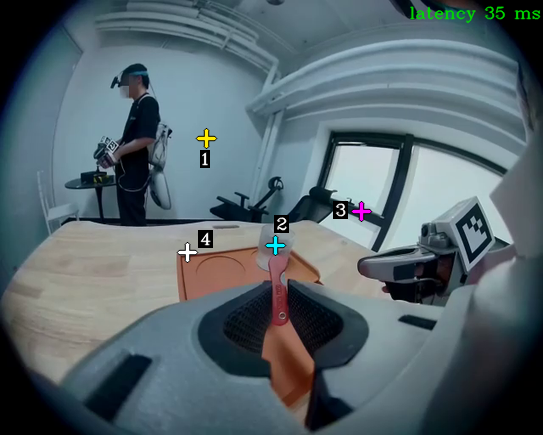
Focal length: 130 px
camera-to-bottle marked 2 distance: 21.3 centimeters
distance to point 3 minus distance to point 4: 88.3 centimeters
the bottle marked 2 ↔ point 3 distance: 133.7 centimeters
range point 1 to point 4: 182.3 centimeters
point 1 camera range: 149.7 centimeters
